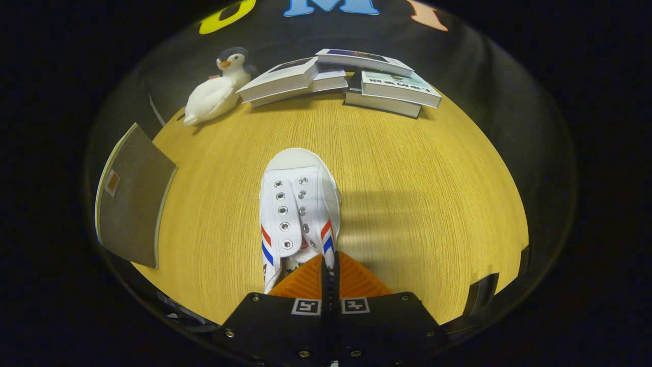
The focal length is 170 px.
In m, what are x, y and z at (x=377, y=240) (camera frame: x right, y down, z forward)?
(0.054, 0.067, 0.182)

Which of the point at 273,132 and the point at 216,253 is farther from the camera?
the point at 273,132

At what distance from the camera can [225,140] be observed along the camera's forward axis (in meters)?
0.29

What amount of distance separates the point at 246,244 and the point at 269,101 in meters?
0.35

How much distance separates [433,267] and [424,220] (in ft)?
0.24

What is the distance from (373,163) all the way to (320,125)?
0.13 metres

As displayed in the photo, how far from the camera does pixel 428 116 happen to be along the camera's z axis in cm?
29.9

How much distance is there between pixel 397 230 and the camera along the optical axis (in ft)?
0.61

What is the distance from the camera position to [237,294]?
150mm

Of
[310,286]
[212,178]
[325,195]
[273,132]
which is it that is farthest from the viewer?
[273,132]

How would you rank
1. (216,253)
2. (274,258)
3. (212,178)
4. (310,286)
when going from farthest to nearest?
(212,178), (216,253), (274,258), (310,286)

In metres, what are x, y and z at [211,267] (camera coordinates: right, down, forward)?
(-0.170, 0.126, 0.168)

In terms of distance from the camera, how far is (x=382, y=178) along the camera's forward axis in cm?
22.2

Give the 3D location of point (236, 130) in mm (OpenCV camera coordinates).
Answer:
(-206, -148, 301)

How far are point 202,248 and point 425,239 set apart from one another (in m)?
0.31

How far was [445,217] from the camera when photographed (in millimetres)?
186

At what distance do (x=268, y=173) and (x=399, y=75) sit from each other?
406 mm

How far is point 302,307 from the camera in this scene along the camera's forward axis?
6.3cm

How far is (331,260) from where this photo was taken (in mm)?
127

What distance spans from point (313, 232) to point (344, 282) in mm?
59

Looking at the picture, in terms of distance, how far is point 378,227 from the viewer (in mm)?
189

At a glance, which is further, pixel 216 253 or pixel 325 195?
pixel 216 253

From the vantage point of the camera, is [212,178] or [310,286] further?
[212,178]
